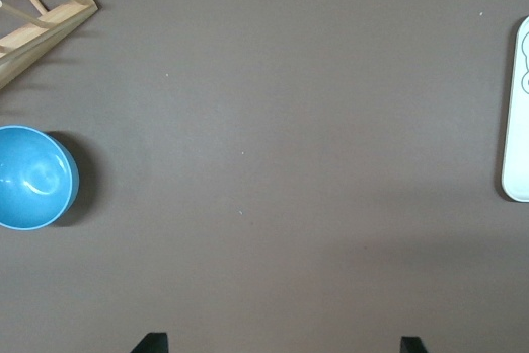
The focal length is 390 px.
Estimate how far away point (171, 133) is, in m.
0.553
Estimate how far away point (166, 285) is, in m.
0.579
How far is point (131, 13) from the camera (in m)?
0.532
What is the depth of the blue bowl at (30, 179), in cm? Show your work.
Physical size ≈ 13.4 cm
Opposite edges: (30, 128), (30, 229)
Size in pixels = 229 - 128 = 101 px
Distance from the camera = focal length × physical size / size in pixels = 390 × 13.4 / 101 = 51.7 cm
